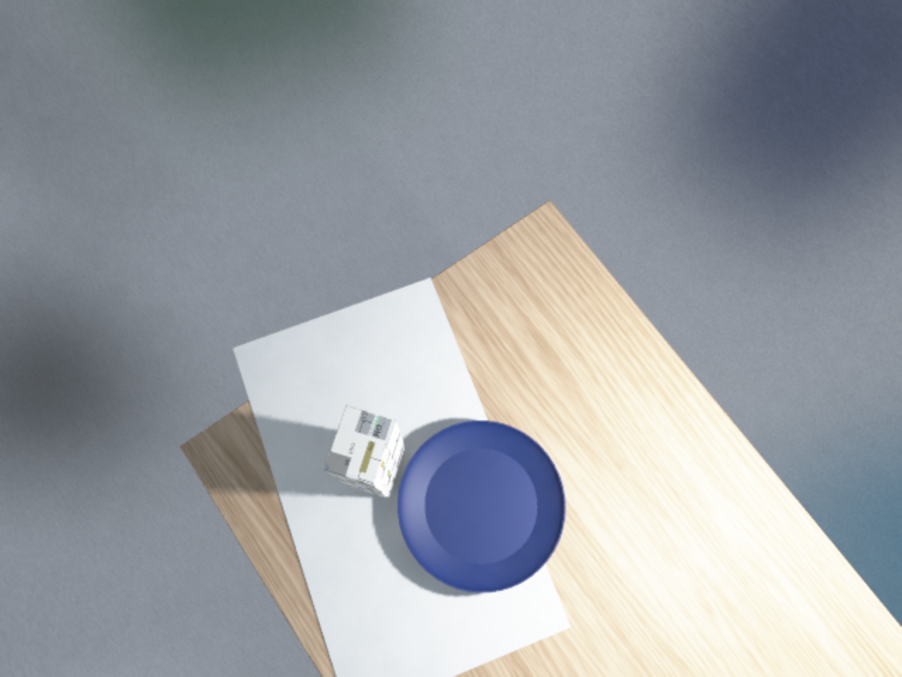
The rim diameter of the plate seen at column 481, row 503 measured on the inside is 245 mm.
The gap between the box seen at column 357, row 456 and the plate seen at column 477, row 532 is 12 mm.
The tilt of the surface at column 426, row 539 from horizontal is 26 degrees.
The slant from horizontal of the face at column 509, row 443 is 29 degrees.
